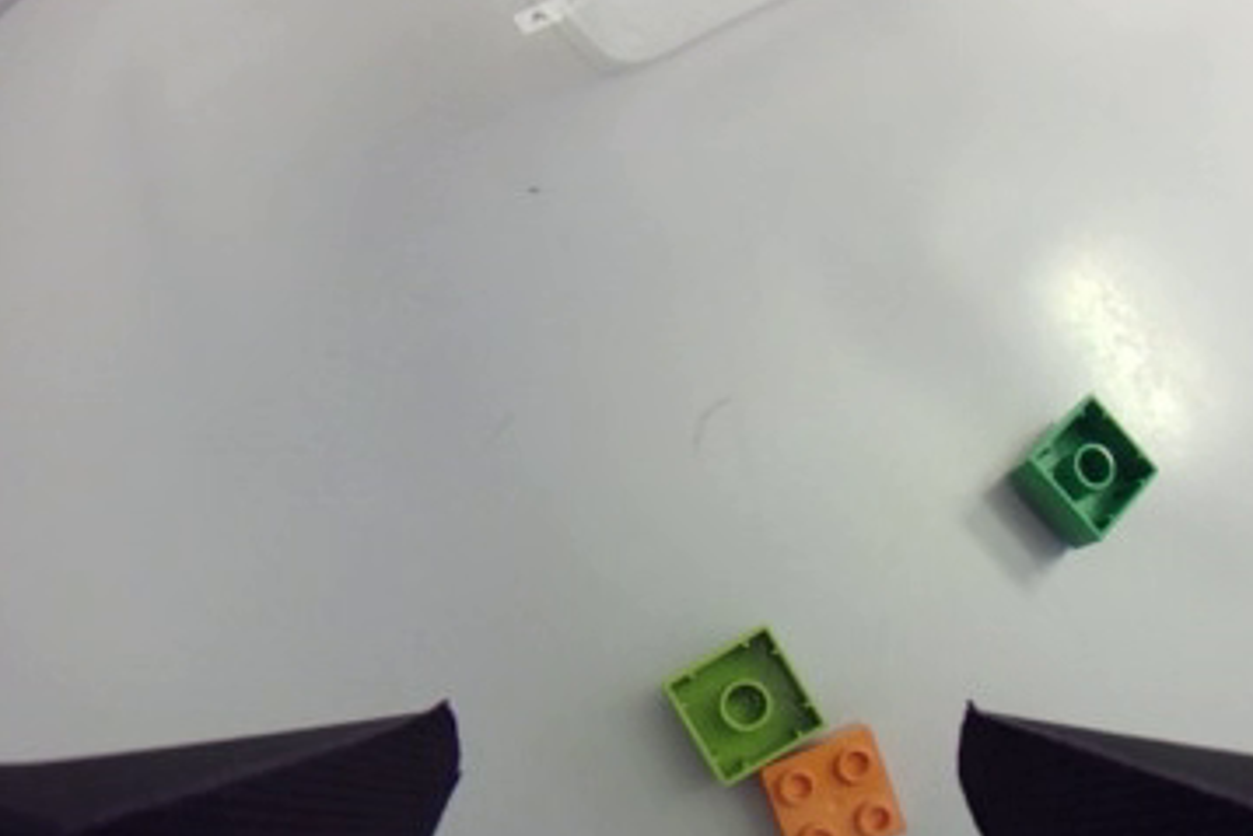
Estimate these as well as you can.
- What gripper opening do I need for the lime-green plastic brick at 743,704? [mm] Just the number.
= 30
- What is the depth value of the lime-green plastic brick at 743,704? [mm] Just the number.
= 204
